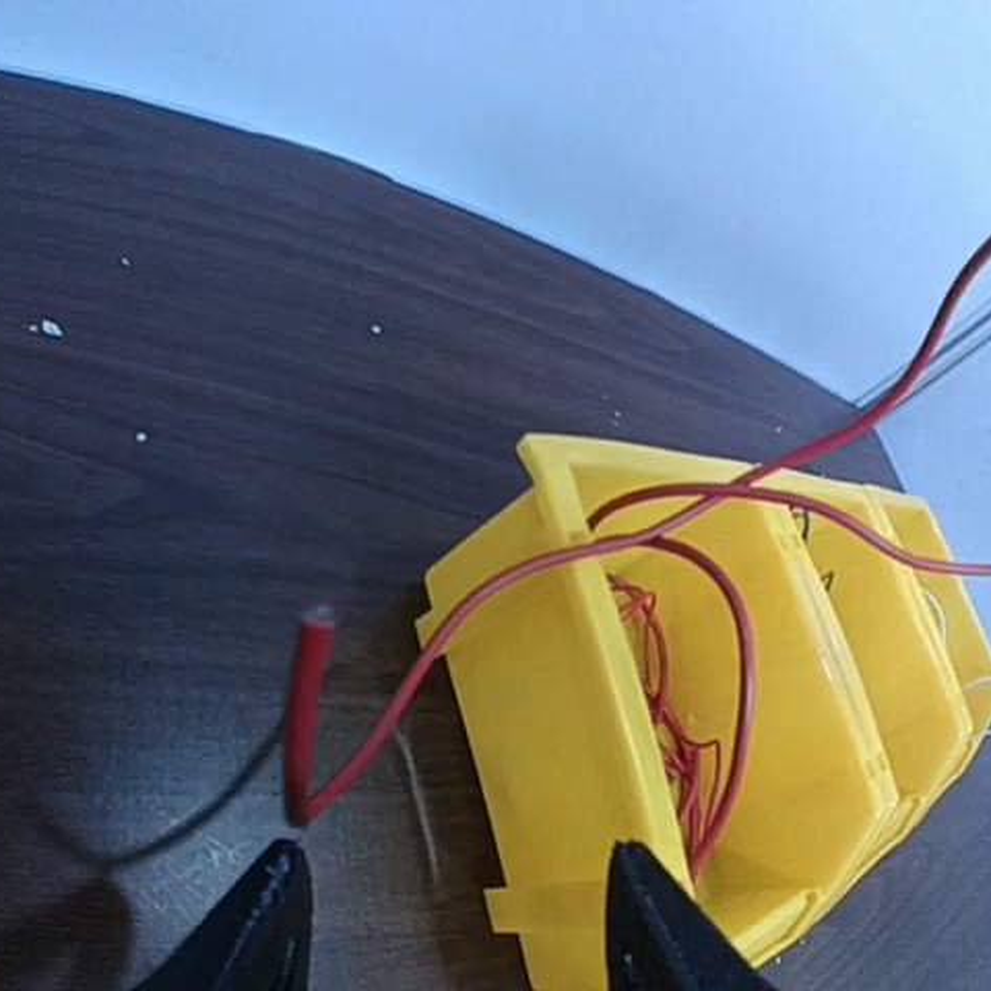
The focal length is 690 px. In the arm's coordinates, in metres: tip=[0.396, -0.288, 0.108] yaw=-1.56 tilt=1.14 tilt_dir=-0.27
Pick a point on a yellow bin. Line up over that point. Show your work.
Yellow bin: at (568, 762)
Spot straight below the gripper: (264, 902)
Offset right in the image ≈ 0.063 m
Offset up in the image ≈ 0.038 m
Image right, in the arm's axes = (cos(yaw), sin(yaw)) = (cos(-1.56), sin(-1.56)) = (0.011, -1.000)
Image up, in the arm's axes = (-sin(yaw), cos(yaw)) = (1.000, 0.011)
Move = offset right × image right + offset up × image up = 0.063 × (0.011, -1.000) + 0.038 × (1.000, 0.011) = (0.039, -0.063) m
Goal = tip + move = (0.396, -0.288) + (0.039, -0.063) = (0.435, -0.351) m
Distance to move = √(0.039² + (-0.063)²) = 0.074 m
Lined up before the move (within 0.02 m)? 0.074 ≥ 0.02, so no
